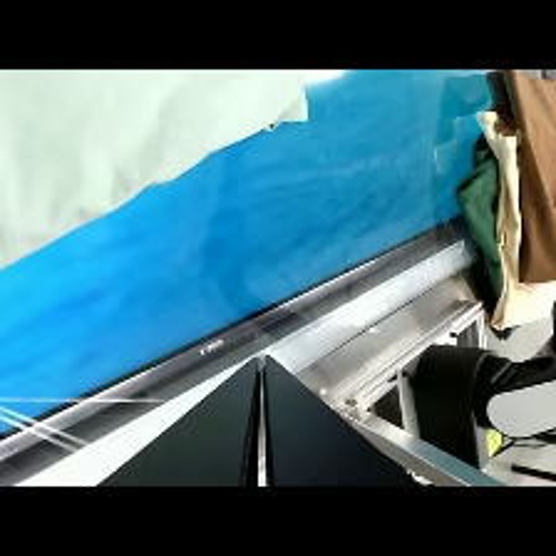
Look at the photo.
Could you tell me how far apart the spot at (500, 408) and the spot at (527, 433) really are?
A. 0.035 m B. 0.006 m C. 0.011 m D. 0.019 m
A. 0.035 m
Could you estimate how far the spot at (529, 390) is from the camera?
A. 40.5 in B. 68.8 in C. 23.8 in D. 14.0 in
C. 23.8 in
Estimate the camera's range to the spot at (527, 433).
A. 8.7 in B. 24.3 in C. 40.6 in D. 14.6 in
B. 24.3 in
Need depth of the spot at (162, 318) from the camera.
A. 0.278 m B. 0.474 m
B. 0.474 m
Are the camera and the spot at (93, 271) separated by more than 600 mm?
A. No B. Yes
A. No
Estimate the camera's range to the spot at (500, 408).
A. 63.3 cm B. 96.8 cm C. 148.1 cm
A. 63.3 cm
